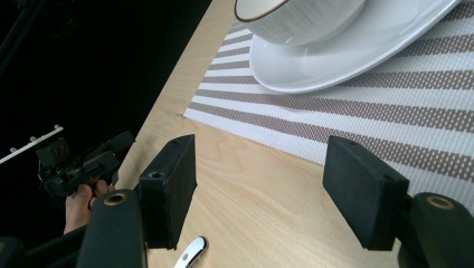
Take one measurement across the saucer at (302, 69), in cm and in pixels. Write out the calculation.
Actual size ≈ 14.3 cm
Edges: (254, 72), (446, 14)
Size in pixels = sqrt((446 - 254)^2 + (72 - 14)^2) = 201 px
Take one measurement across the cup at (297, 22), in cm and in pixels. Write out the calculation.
Actual size ≈ 8.0 cm
Edges: (242, 22), (351, 22)
Size in pixels = 351 - 242 = 109 px
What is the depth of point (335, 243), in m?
0.134
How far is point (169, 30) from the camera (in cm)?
106.6
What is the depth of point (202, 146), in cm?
29.1
